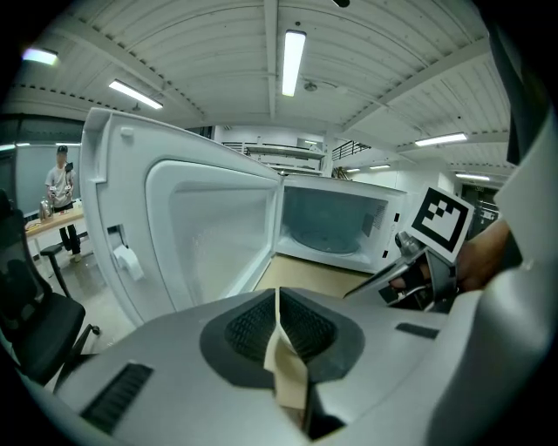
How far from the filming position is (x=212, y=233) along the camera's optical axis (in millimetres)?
135

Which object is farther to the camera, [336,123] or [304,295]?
[336,123]

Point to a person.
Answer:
[60, 188]

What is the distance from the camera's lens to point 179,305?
0.289 ft

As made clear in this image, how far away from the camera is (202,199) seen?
0.114 metres

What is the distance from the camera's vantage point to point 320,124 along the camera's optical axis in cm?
297.0

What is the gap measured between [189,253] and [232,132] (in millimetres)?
6506

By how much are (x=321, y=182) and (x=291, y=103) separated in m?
3.268

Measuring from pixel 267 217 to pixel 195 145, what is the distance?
25.1 cm

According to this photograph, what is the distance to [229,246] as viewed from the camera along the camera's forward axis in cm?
17.7

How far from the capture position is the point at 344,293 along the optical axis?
27.6 cm

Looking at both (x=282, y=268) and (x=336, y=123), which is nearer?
(x=282, y=268)

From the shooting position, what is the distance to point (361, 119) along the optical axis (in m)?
2.211

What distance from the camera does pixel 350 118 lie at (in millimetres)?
2544

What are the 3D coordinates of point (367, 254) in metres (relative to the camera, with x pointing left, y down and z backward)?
(-0.276, 0.100, -0.350)

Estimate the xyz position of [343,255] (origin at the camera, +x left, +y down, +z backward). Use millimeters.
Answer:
(-199, 102, -366)

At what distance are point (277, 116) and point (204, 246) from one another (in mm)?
3997

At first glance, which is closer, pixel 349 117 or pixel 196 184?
pixel 196 184
